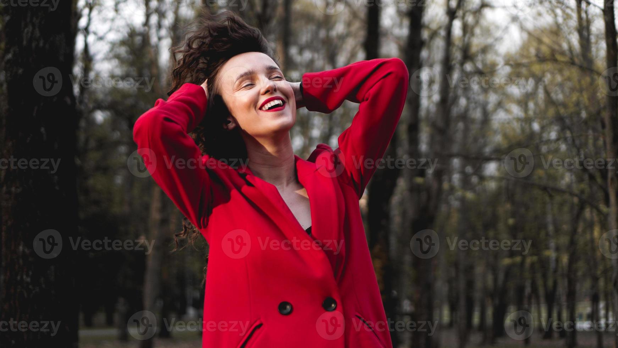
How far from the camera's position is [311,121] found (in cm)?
2400

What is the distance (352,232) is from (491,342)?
23.4 m

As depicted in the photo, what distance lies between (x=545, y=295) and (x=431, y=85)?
40.0 feet

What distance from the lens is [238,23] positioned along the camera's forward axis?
253 centimetres

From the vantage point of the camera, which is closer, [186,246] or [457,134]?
[186,246]

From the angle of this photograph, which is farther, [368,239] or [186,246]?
[368,239]

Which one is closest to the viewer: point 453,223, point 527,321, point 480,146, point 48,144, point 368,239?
point 48,144

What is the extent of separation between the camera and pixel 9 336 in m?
4.02

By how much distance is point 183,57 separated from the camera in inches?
102

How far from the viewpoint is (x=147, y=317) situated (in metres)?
13.2

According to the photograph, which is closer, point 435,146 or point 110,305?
point 435,146

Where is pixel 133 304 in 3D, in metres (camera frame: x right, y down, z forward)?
(-7.99, 5.96, 25.97)

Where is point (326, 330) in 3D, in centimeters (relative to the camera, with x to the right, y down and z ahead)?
(6, 54, 196)

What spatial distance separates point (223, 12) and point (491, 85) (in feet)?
46.0

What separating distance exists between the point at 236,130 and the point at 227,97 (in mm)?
149

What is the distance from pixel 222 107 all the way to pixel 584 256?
15.6m

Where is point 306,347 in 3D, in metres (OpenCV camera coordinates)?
(-0.01, 0.59, 1.94)

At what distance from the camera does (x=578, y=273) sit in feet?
47.3

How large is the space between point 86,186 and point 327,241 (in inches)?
693

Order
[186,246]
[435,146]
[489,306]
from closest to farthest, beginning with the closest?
[186,246]
[435,146]
[489,306]

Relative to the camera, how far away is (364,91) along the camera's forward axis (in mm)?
2393

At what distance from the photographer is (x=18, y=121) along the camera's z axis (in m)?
4.12

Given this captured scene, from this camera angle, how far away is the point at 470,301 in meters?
30.0
